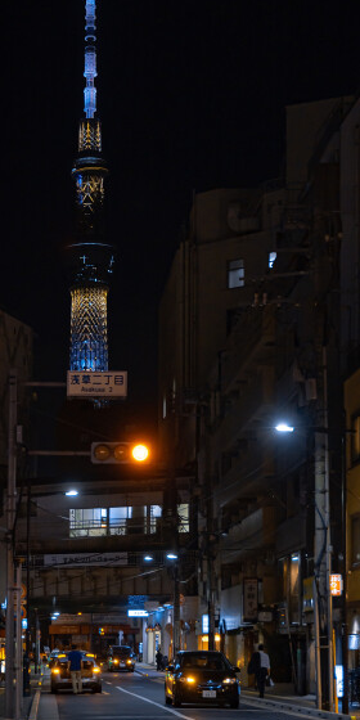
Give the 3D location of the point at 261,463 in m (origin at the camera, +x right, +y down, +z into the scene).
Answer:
(3.94, 4.99, 69.24)

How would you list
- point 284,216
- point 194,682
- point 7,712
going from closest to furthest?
point 7,712, point 194,682, point 284,216

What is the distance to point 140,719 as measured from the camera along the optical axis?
117 feet

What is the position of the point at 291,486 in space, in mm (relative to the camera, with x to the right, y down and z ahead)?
(4974, 5657, 64225)

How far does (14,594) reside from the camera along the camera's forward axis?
3486 cm

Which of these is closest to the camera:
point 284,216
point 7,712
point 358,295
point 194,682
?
point 7,712

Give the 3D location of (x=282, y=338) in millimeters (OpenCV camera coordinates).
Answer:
(4801, -997, 67184)

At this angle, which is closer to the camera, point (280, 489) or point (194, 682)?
point (194, 682)

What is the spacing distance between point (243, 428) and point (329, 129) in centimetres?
2085

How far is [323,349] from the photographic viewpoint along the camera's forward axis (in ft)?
128

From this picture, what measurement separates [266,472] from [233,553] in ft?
42.1

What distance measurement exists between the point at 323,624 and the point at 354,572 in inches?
104

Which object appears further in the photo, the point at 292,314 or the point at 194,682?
the point at 292,314

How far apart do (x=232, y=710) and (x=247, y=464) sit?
33.5m

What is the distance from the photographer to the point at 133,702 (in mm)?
47835

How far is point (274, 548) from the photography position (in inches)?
2698

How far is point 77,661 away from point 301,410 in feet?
43.6

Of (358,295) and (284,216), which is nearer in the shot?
(358,295)

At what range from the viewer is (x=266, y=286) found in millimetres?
72955

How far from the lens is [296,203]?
6074 cm

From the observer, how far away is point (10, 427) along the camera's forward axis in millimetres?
35108

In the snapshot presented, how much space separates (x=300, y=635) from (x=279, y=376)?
52.1ft

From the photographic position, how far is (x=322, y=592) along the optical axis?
46.2m
